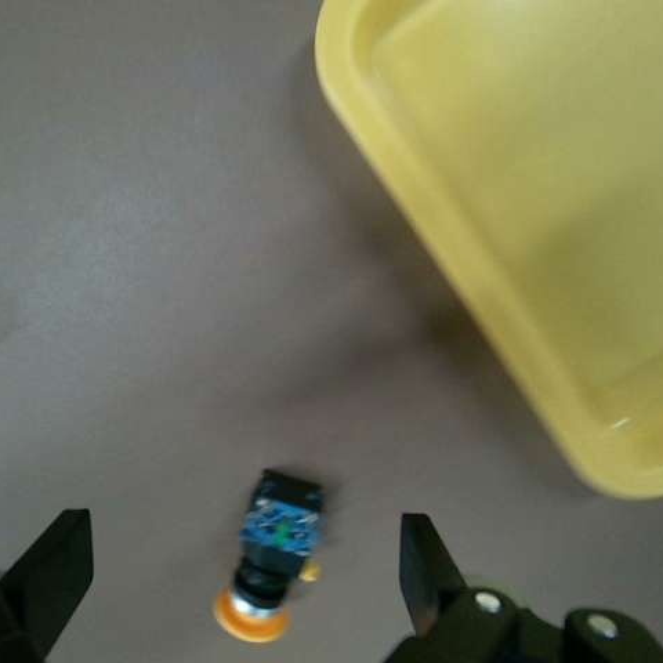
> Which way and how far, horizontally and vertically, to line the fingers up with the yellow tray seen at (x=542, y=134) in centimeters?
To point right at the yellow tray, I need to shift 12.5 centimeters to the right and 13.9 centimeters up.
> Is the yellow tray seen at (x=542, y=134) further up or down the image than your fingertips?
The yellow tray seen at (x=542, y=134) is further up in the image.
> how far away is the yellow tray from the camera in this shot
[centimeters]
The camera is separated from the yellow tray by 23.5 centimeters.
